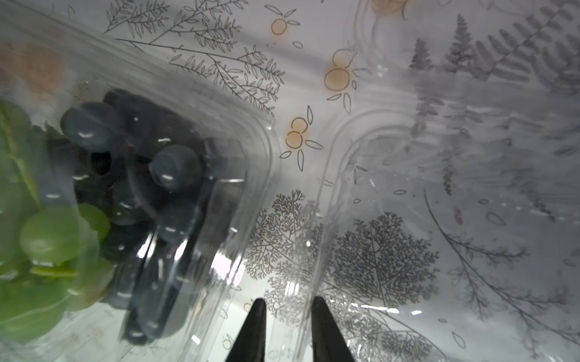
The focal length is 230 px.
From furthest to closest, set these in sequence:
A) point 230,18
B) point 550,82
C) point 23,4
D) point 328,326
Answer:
1. point 23,4
2. point 230,18
3. point 550,82
4. point 328,326

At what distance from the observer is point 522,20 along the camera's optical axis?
0.104m

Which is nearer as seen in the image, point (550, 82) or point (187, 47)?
point (550, 82)

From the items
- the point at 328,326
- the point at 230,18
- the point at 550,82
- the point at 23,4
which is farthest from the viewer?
the point at 23,4

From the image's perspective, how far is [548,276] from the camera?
4.26 inches

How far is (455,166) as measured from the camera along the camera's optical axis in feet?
0.370

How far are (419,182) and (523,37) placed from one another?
0.242 feet

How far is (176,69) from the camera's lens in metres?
0.140

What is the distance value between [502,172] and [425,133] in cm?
3.7

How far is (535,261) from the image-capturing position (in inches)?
4.28

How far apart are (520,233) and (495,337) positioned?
0.162 ft

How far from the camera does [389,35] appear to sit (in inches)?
4.53

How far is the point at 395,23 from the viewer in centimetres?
11.4

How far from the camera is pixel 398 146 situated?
0.386 feet

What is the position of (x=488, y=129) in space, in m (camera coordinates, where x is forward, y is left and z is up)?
(0.109, -0.093, 0.022)

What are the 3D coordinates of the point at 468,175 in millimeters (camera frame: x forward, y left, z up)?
(112, -86, 2)

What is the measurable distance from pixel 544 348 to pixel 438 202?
7.9 centimetres

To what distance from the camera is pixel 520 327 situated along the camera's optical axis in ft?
0.366

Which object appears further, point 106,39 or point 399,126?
point 106,39

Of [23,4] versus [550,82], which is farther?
[23,4]

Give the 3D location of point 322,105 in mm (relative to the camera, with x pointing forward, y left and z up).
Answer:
(124, -17, 38)

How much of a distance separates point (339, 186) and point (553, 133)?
0.096 metres

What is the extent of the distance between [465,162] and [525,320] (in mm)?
75
